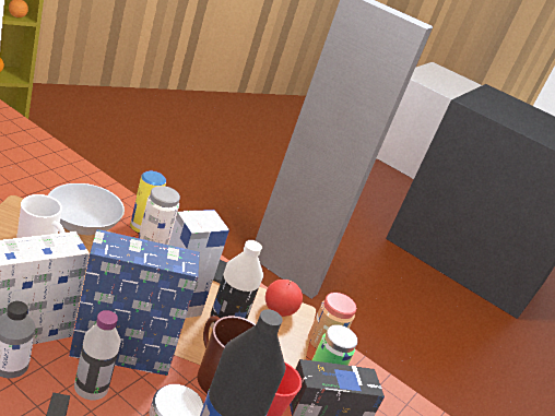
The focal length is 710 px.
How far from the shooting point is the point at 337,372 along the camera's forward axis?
1226 mm

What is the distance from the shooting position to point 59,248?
3.620ft

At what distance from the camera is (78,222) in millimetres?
1478

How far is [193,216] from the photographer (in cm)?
125.7

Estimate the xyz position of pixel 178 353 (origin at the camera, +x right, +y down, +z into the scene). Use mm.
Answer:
(-176, 259, 1256)

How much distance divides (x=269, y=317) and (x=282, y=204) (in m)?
1.872

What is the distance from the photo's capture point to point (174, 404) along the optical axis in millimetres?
1111

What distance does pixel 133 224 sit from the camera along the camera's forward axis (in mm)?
1510

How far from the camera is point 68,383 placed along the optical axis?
44.15 inches

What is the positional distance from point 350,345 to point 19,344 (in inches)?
22.08

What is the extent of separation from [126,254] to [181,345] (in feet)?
0.876

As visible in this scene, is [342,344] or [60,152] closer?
[342,344]

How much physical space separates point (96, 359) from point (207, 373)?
20.4 cm

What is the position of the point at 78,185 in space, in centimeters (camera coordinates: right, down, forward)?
(-43.2, -5.0, 151.4)

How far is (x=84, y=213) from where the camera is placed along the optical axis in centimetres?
151.1
